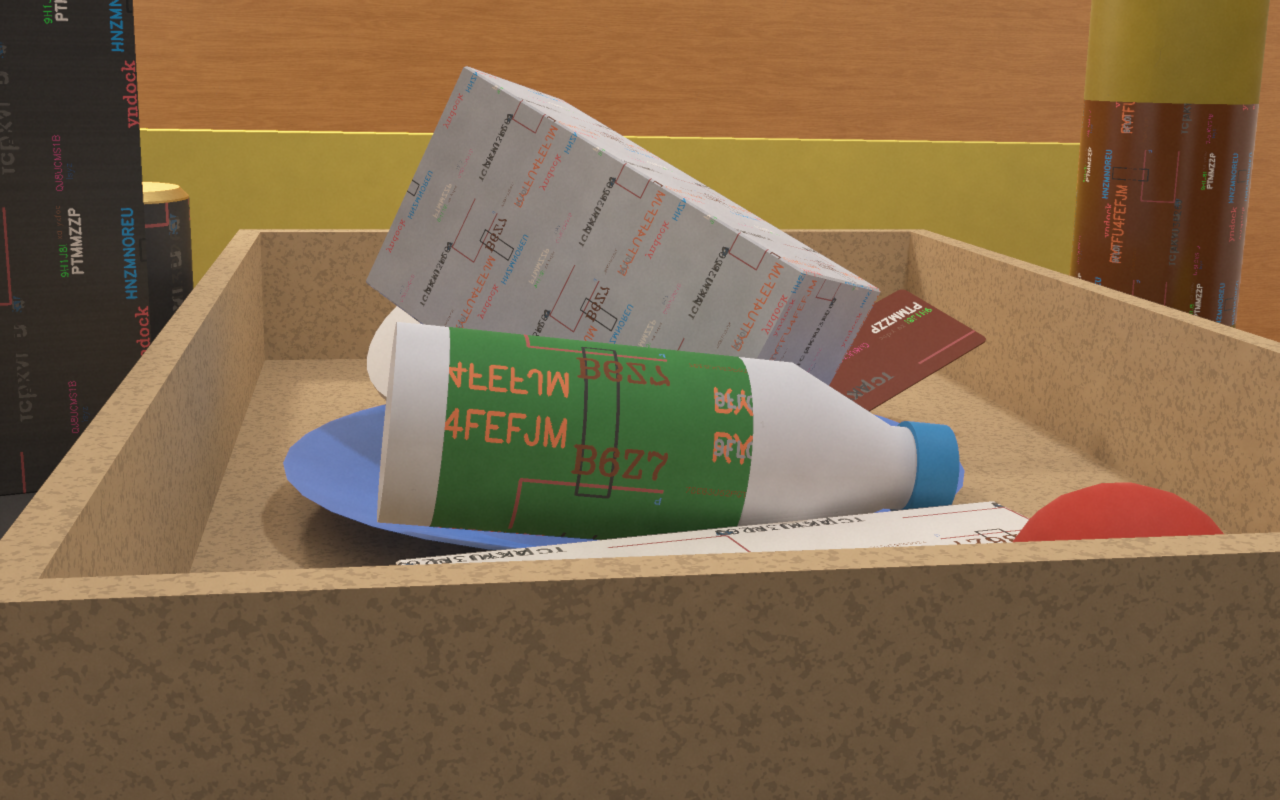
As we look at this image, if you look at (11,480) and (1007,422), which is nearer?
(11,480)

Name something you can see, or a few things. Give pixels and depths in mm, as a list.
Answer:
- bottle (633, 440): 428 mm

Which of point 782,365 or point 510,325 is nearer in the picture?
point 782,365

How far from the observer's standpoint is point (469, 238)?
57.2 centimetres

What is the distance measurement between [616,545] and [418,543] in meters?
0.140

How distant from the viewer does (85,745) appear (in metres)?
0.279

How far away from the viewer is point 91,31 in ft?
1.885

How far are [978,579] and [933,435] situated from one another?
0.549 ft

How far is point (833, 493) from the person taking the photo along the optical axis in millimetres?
447

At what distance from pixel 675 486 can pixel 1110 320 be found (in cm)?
30.1

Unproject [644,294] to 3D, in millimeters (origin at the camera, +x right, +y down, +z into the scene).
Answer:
(2, -37, 530)

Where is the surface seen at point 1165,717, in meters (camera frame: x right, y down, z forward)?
(0.110, 0.066, 0.317)

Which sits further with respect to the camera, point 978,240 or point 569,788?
point 978,240

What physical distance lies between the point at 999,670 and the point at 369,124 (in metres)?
3.496

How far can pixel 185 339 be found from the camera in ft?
1.709

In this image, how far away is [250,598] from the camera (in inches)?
10.96

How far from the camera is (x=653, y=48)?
3864 millimetres

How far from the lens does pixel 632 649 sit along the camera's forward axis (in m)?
0.293
